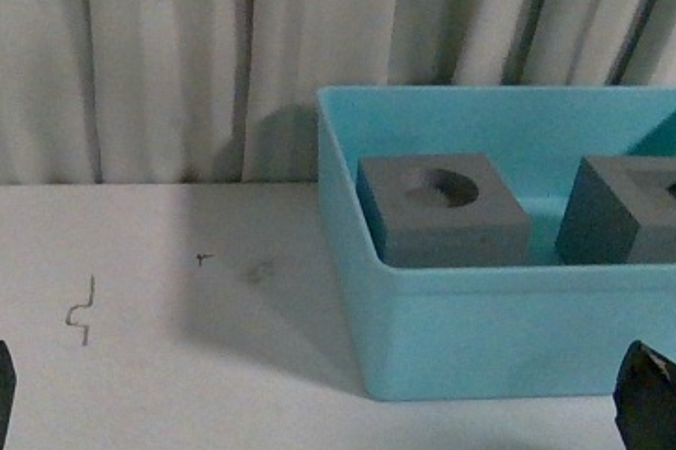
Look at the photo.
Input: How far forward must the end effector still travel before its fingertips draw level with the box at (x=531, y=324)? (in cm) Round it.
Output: Approx. 24 cm
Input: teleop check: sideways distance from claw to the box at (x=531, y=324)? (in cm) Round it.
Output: Right by 15 cm
